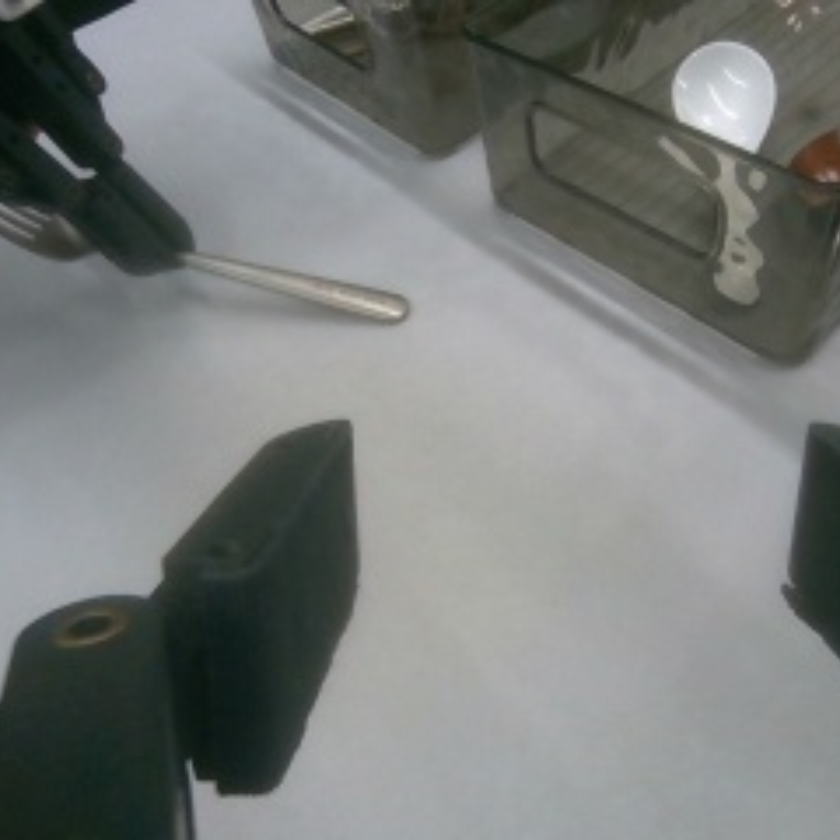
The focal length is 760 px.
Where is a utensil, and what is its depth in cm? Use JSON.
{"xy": [726, 78], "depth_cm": 32.3}
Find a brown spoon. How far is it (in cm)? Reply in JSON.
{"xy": [834, 159], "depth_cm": 28.8}
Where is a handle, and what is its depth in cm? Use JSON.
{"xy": [365, 302], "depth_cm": 29.4}
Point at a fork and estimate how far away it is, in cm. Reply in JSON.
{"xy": [36, 229], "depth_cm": 28.2}
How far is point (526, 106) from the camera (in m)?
0.26
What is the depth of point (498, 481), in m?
0.25
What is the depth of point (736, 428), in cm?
24.8
